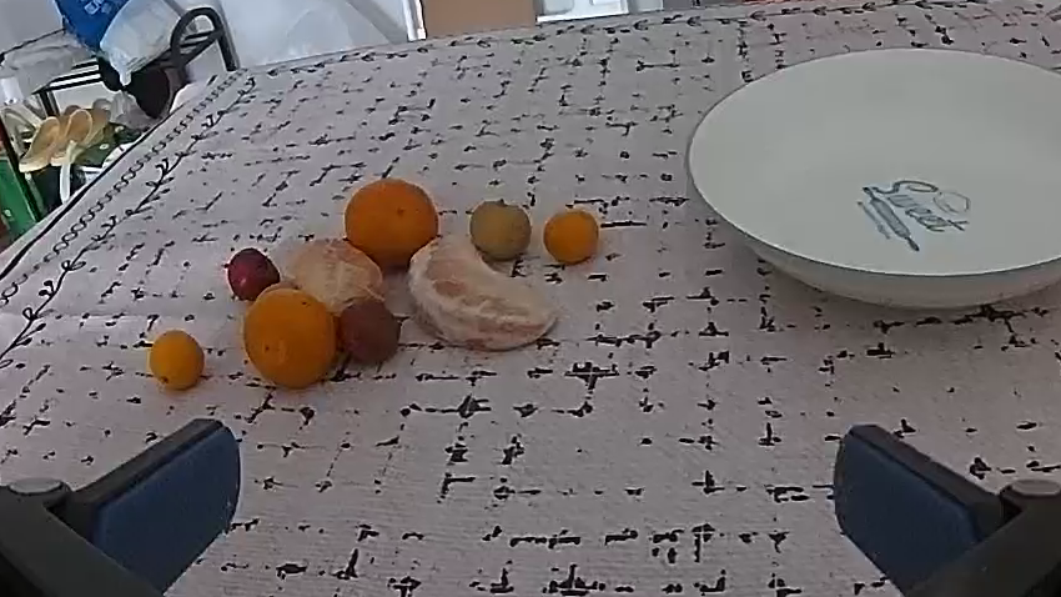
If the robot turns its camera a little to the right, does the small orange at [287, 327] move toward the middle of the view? No
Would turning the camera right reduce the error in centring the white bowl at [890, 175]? Yes
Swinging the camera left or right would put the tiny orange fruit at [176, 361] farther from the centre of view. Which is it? Right
